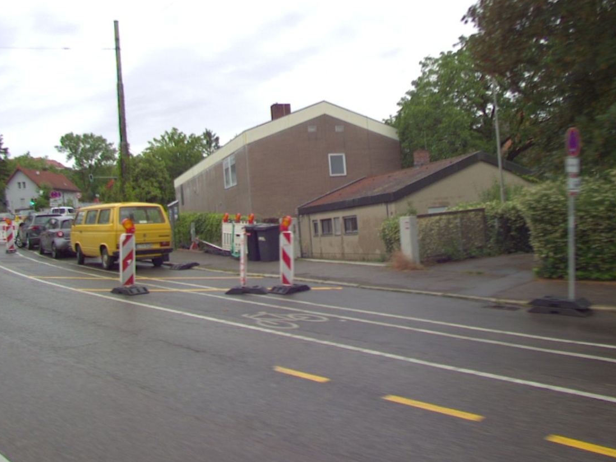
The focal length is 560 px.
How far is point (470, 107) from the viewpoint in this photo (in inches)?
1615

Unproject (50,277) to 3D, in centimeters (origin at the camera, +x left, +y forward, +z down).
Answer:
(756, 1631, 133)

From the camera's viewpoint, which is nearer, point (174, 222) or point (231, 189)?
point (174, 222)

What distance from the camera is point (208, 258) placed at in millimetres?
18940

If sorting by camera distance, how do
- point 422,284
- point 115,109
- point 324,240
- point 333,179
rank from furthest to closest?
point 333,179
point 324,240
point 115,109
point 422,284

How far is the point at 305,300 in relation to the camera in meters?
10.8

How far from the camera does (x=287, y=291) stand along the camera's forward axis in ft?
35.7

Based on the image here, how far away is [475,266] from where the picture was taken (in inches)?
579

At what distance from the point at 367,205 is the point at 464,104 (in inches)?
555

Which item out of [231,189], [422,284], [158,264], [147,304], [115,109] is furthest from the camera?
[231,189]

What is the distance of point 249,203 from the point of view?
115 feet

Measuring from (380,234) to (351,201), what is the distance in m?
5.53

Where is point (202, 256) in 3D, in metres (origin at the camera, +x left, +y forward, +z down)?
(3.69, 19.51, 0.87)

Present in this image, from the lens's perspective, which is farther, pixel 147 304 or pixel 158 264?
pixel 158 264

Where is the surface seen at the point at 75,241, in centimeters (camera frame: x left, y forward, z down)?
(755, 1810, 33)

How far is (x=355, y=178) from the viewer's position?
124ft

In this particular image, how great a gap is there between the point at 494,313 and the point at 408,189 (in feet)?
58.8

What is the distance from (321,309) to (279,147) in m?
26.8

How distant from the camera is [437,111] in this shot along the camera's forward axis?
40.6 m

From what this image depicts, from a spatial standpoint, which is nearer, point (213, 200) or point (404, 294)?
point (404, 294)

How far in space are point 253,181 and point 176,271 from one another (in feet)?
60.8

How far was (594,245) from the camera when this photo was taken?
10.2 meters

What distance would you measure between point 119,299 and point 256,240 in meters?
5.67
